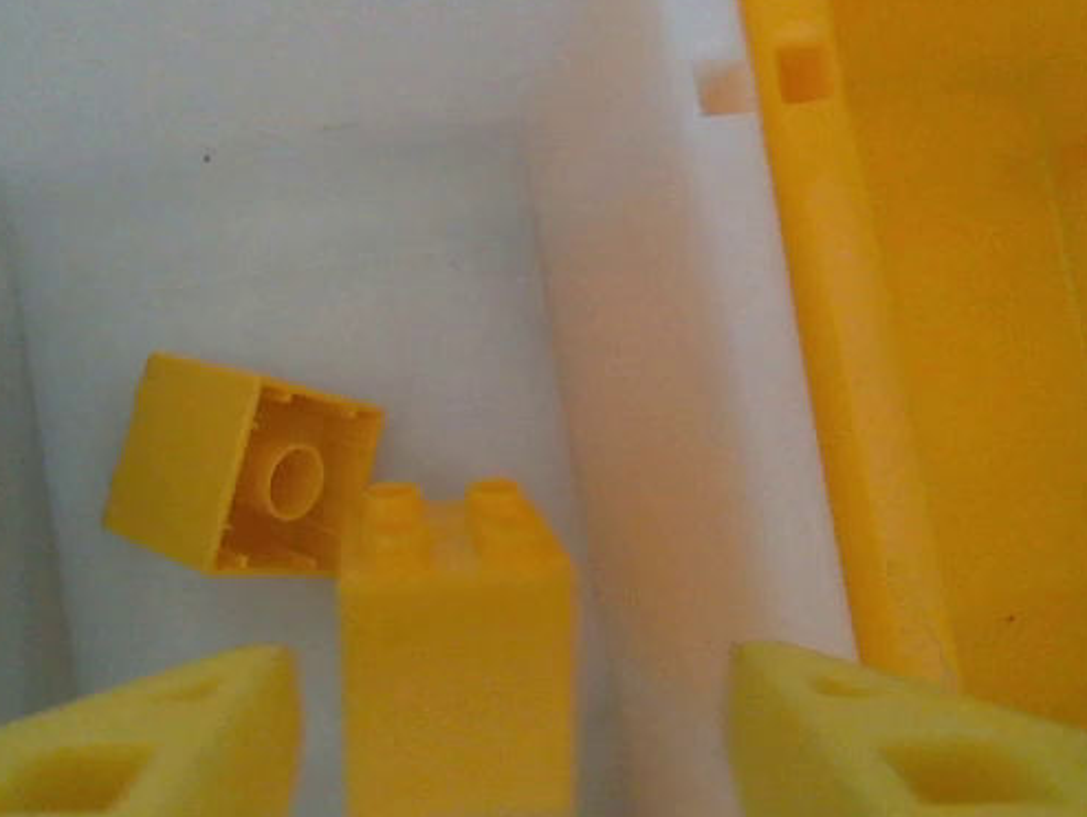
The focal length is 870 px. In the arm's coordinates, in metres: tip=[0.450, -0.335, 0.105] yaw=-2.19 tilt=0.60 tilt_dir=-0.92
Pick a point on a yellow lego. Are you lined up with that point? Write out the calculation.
Yellow lego: at (245, 467)
Going straight down, the gripper lands at: (475, 643)
Offset right in the image ≈ -0.033 m
Offset up in the image ≈ 0.023 m
Image right, in the arm's axes = (cos(yaw), sin(yaw)) = (cos(-2.19), sin(-2.19)) = (-0.580, -0.814)
Image up, in the arm's axes = (-sin(yaw), cos(yaw)) = (0.814, -0.580)
Move = offset right * image right + offset up * image up = -0.033 * (-0.580, -0.814) + 0.023 * (0.814, -0.580) = (0.038, 0.014) m
Target = tip + move = (0.450, -0.335) + (0.038, 0.014) = (0.488, -0.321) m
Distance to move = sqrt(0.038^2 + 0.014^2) = 0.040 m
Lined up (within 0.02 m)? 0.040 >= 0.02, so no
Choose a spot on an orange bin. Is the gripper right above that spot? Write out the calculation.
Orange bin: at (984, 12)
Going straight down, the gripper lands at: (475, 643)
Offset right in the image ≈ 0.094 m
Offset up in the image ≈ 0.103 m
Image right, in the arm's axes = (cos(yaw), sin(yaw)) = (cos(-2.19), sin(-2.19)) = (-0.580, -0.814)
Image up, in the arm's axes = (-sin(yaw), cos(yaw)) = (0.814, -0.580)
Move = offset right * image right + offset up * image up = 0.094 * (-0.580, -0.814) + 0.103 * (0.814, -0.580) = (0.029, -0.136) m
Target = tip + move = (0.450, -0.335) + (0.029, -0.136) = (0.479, -0.471) m
Distance to move = sqrt(0.029^2 + (-0.136)^2) = 0.139 m
Lined up (within 0.02 m)? 0.139 >= 0.02, so no
